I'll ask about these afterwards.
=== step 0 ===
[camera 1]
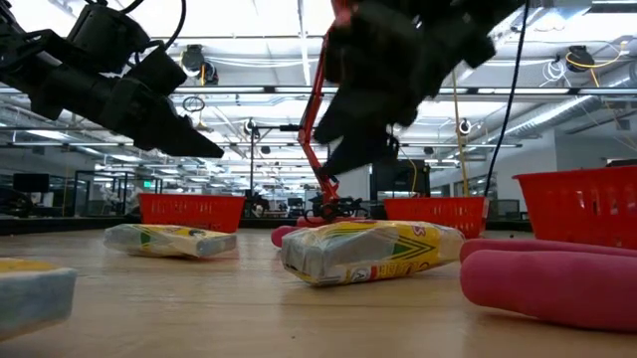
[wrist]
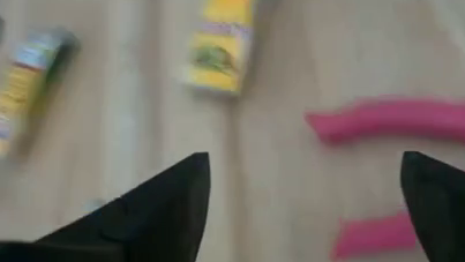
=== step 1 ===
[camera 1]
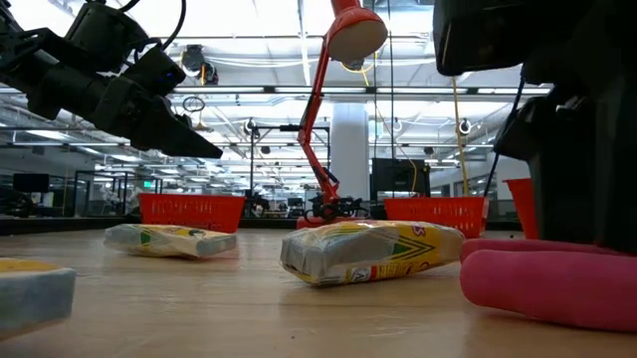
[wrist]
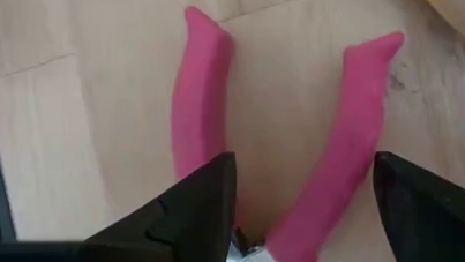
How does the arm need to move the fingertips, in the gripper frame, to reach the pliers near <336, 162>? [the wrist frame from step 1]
8mm to the right, 4mm up and 4mm back
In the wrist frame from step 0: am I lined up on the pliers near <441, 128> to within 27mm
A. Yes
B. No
B
